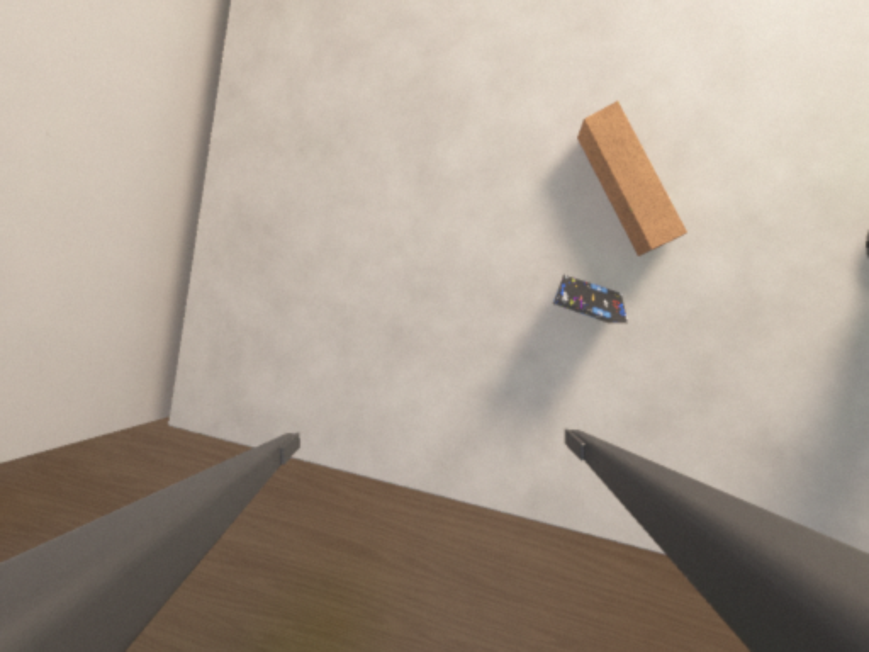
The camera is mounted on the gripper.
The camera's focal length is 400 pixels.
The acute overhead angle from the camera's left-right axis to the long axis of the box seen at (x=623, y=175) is 65°.
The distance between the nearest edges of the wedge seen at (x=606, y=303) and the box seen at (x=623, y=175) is 3.9 cm.
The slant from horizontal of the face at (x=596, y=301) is 64°.
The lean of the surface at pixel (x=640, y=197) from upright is 90°.
